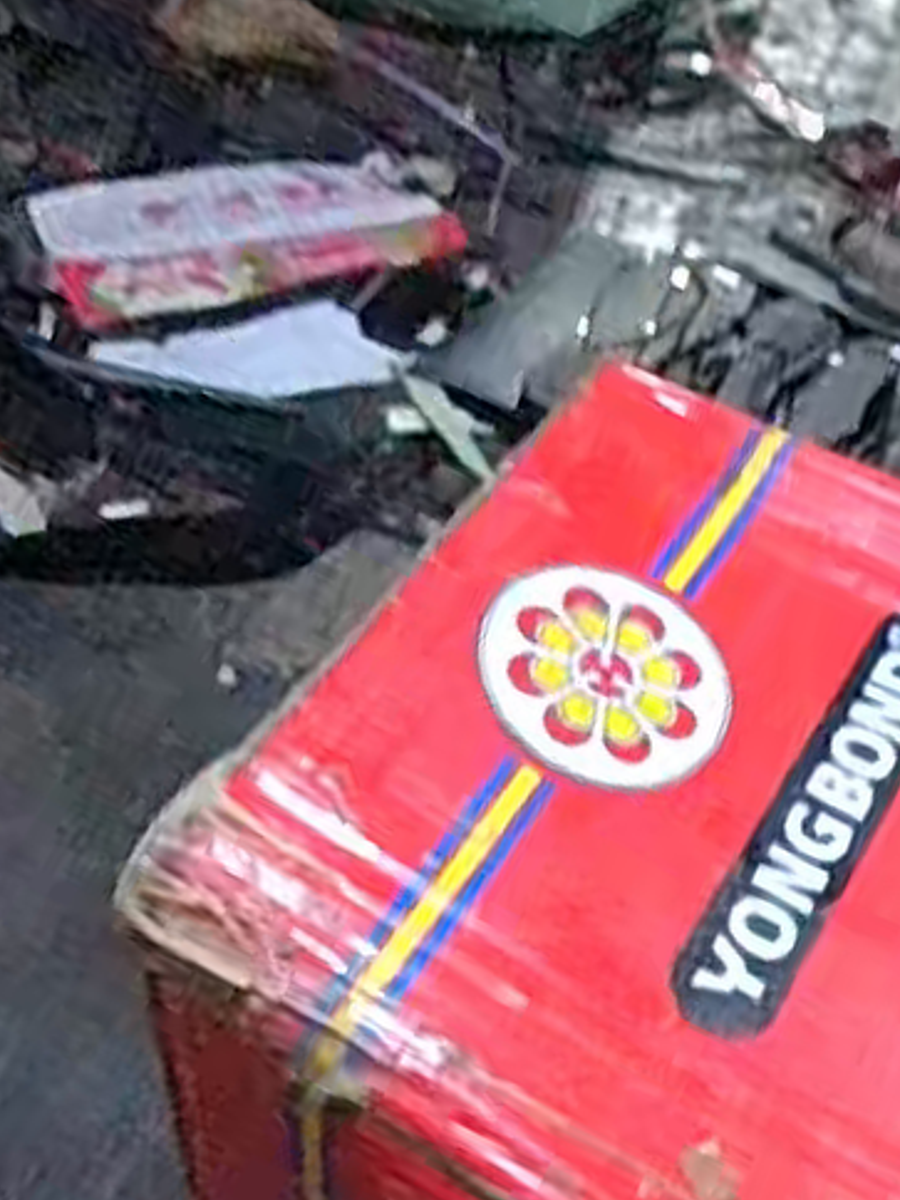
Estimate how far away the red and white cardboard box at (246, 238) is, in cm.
136.1
